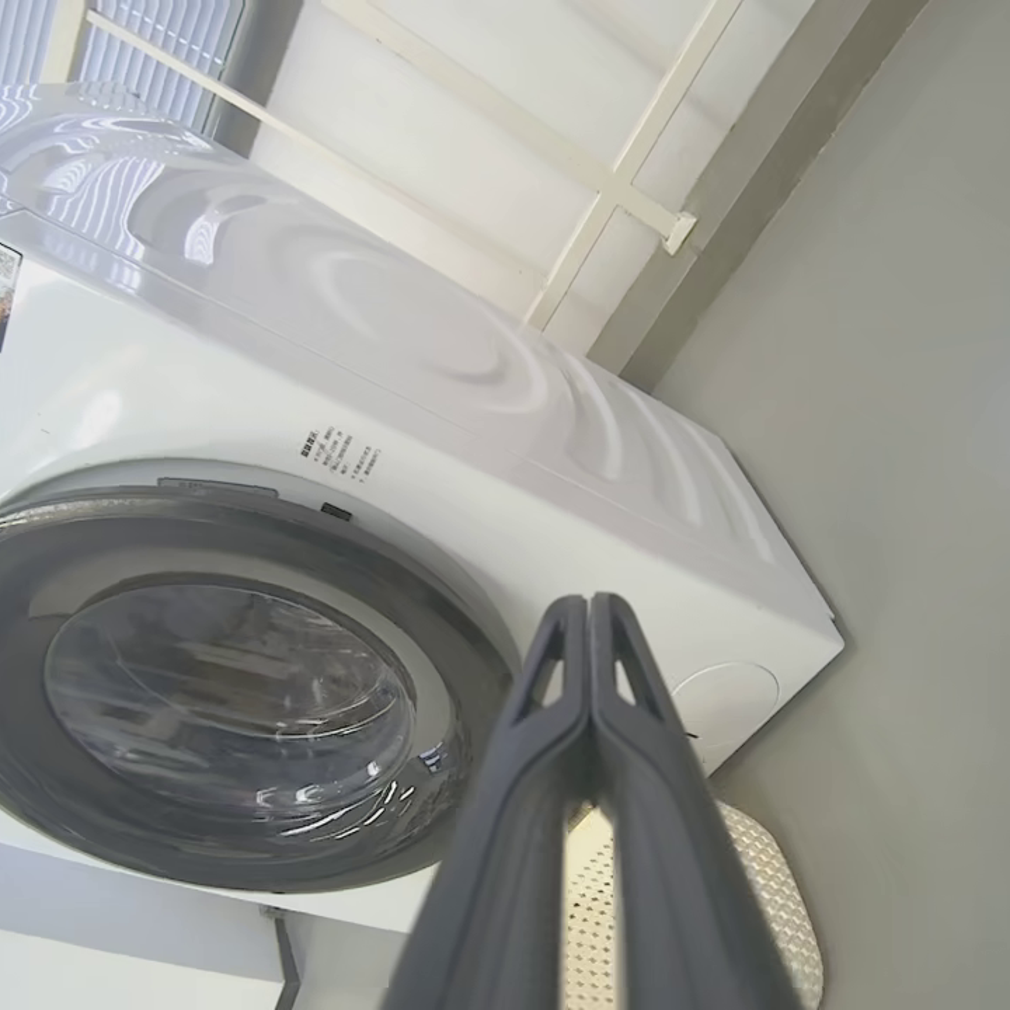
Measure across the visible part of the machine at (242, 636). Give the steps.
Physical size: about 60.2 cm
Edge pixels: (188, 883), (337, 215)
Apparent size = sqrt((337 - 188)^2 + (883 - 215)^2) = 684 px
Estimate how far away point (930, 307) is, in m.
0.692
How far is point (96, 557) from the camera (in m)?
0.428
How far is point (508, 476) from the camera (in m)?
0.455
